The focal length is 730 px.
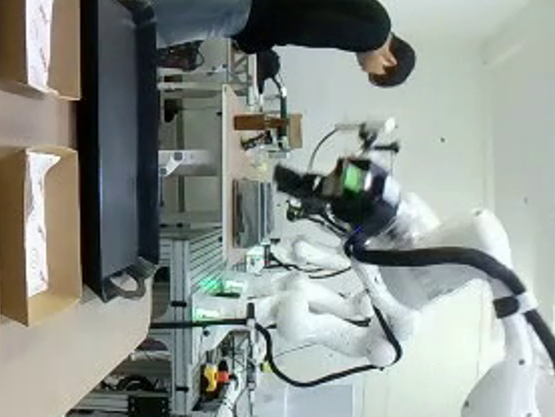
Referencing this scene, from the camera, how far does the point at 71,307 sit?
72.4 centimetres

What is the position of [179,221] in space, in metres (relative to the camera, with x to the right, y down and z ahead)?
(-0.367, 0.048, 2.717)

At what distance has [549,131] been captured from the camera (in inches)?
160.67

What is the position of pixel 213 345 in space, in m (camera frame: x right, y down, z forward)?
(-0.236, 0.516, 2.698)

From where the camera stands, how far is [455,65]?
4.929 m

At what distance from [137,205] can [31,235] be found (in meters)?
0.372

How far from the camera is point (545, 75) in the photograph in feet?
13.535

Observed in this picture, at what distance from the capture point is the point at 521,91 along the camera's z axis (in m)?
4.489

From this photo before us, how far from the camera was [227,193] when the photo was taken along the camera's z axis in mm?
2409

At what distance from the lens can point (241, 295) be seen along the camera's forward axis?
2.934 metres

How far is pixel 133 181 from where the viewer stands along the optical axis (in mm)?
964

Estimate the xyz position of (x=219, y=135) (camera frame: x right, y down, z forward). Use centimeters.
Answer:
(-19.4, -25.1, 247.3)

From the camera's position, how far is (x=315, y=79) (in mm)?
4959
